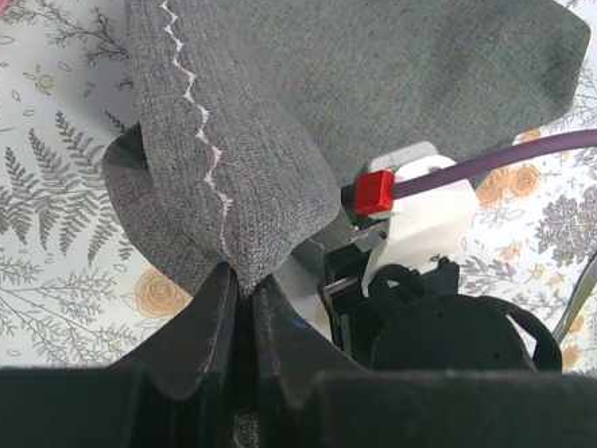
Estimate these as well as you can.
Question: What's the camera depth reading for the spot at pixel (x=35, y=329)?
Answer: 339mm

Question: Compare the depth of the spot at pixel (x=489, y=116) and the spot at pixel (x=68, y=186); which is closer to the camera?
Answer: the spot at pixel (x=68, y=186)

Question: Find the distance between the spot at pixel (x=58, y=122) and the spot at pixel (x=68, y=186).
Answer: 41mm

Question: Find the distance between the spot at pixel (x=58, y=122) and the camera.
Answer: 311mm

Question: distance from the spot at pixel (x=440, y=197) to the spot at pixel (x=396, y=204)?
Answer: 23mm

Question: what depth is the spot at pixel (x=537, y=418) at
Answer: 33mm

